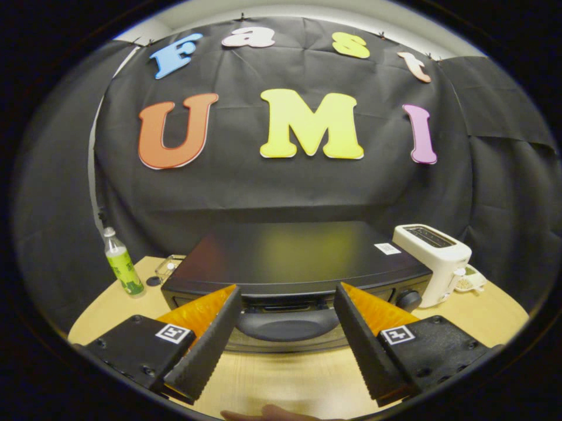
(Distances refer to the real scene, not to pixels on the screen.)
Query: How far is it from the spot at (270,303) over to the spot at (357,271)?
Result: 10.7 cm
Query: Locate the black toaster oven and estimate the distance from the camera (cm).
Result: (291,256), 23.8 cm
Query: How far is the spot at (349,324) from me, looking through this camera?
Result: 9.4 cm
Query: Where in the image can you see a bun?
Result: I can't answer that: there isn't a bun in the photo.
